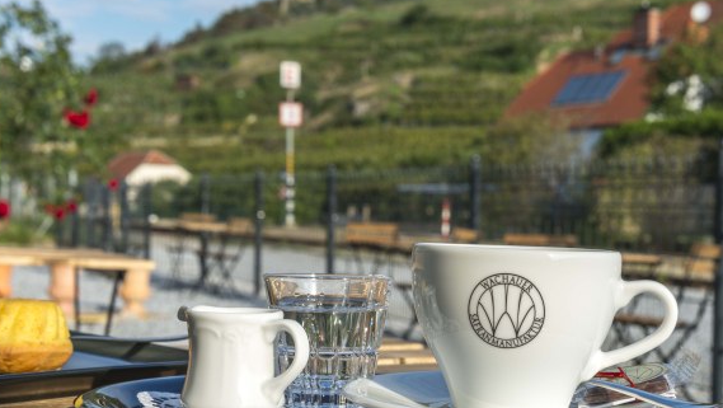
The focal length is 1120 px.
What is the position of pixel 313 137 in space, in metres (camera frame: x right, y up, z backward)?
(-2.17, 2.97, -50.70)

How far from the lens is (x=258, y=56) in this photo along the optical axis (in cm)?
7821

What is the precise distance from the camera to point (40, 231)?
17906 mm

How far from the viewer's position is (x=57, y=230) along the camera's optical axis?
17803 millimetres

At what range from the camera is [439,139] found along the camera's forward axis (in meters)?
46.2

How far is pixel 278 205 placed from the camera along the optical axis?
57.9 ft

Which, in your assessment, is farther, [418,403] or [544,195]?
[544,195]

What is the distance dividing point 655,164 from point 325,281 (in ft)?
22.6

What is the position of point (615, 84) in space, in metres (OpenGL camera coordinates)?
(8.34, 3.92, -36.73)

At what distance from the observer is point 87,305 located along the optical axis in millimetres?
11175

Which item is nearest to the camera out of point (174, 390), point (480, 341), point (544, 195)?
point (480, 341)

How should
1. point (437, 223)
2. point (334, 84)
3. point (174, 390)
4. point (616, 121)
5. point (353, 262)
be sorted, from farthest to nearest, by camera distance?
point (334, 84)
point (616, 121)
point (353, 262)
point (437, 223)
point (174, 390)

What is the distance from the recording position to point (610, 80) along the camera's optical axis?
37.5 m

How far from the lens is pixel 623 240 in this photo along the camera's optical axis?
9334 mm

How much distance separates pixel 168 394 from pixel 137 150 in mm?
51084

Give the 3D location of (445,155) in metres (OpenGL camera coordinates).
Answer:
(2.78, 1.60, -37.21)

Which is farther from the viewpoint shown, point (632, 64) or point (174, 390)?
point (632, 64)

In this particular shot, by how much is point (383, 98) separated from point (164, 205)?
4154cm

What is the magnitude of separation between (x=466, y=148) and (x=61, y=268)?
32.6 meters

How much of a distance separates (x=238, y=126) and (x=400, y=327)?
48.9 m

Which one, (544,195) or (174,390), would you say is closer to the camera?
(174,390)

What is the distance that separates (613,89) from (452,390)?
36.8m

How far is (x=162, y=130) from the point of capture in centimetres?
5924
